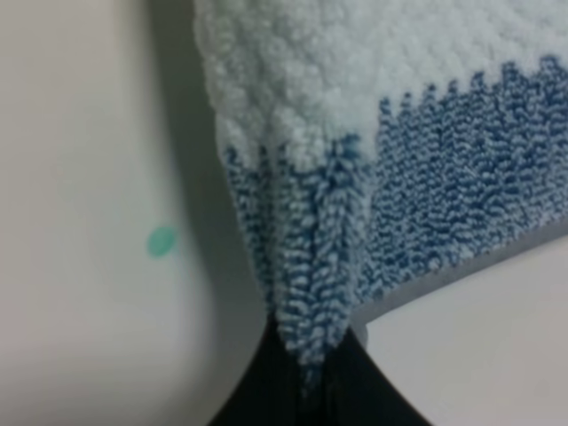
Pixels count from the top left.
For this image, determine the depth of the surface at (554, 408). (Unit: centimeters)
Around 20.4 centimeters
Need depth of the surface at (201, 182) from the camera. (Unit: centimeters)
Around 13.7 centimeters
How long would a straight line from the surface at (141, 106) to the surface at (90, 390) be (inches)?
Around 2.9 inches
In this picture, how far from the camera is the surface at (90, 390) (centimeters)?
Around 13.8 centimeters
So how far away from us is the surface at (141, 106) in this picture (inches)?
Around 5.0 inches
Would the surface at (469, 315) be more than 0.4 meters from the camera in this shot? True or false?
False
